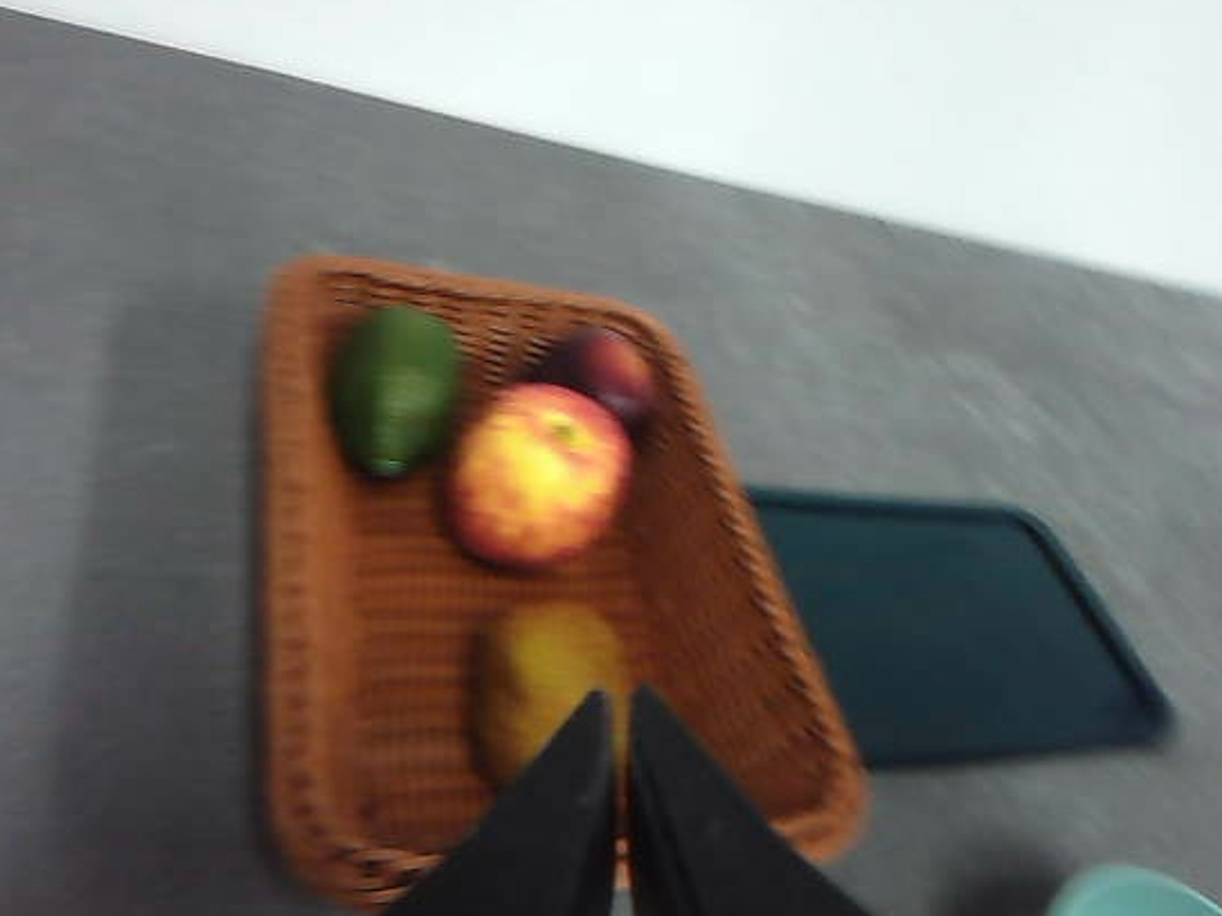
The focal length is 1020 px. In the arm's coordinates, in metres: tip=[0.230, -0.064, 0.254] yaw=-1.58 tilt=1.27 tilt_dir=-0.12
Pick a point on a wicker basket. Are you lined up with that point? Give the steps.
Wicker basket: pixel (313, 676)
Where the gripper would land if lowered vertically: below the image
Gap right in the image ~ -0.044 m
Gap up in the image ~ 0.125 m
Image right, in the arm's axes = (cos(yaw), sin(yaw)) = (cos(-1.58), sin(-1.58)) = (-0.009, -1.000)
Image up, in the arm's axes = (-sin(yaw), cos(yaw)) = (1.000, -0.009)
Move = gap right * image right + gap up * image up = -0.044 * (-0.009, -1.000) + 0.125 * (1.000, -0.009) = (0.125, 0.043) m
New position = tip + move = (0.230, -0.064) + (0.125, 0.043) = (0.355, -0.021) m
Distance to move = sqrt(0.125**2 + 0.043**2) = 0.132 m
Lined up (within 0.02 m)? 0.132 >= 0.02, so no
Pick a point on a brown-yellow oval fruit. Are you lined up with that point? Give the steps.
Brown-yellow oval fruit: pixel (547, 689)
Where the gripper would land if lowered vertically: below the image
Gap right in the image ~ 0.030 m
Gap up in the image ~ 0.143 m
Image right, in the arm's axes = (cos(yaw), sin(yaw)) = (cos(-1.58), sin(-1.58)) = (-0.009, -1.000)
Image up, in the arm's axes = (-sin(yaw), cos(yaw)) = (1.000, -0.009)
Move = gap right * image right + gap up * image up = 0.030 * (-0.009, -1.000) + 0.143 * (1.000, -0.009) = (0.143, -0.031) m
New position = tip + move = (0.230, -0.064) + (0.143, -0.031) = (0.373, -0.095) m
Distance to move = sqrt(0.143**2 + (-0.031)**2) = 0.146 m
Lined up (within 0.02 m)? 0.146 >= 0.02, so no
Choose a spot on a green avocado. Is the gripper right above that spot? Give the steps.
Green avocado: pixel (392, 390)
Where the gripper would land if lowered vertically: below the image
Gap right in the image ~ -0.045 m
Gap up in the image ~ 0.264 m
Image right, in the arm's axes = (cos(yaw), sin(yaw)) = (cos(-1.58), sin(-1.58)) = (-0.009, -1.000)
Image up, in the arm's axes = (-sin(yaw), cos(yaw)) = (1.000, -0.009)
Move = gap right * image right + gap up * image up = -0.045 * (-0.009, -1.000) + 0.264 * (1.000, -0.009) = (0.264, 0.043) m
New position = tip + move = (0.230, -0.064) + (0.264, 0.043) = (0.494, -0.021) m
Distance to move = sqrt(0.264**2 + 0.043**2) = 0.267 m
Lined up (within 0.02 m)? 0.267 >= 0.02, so no
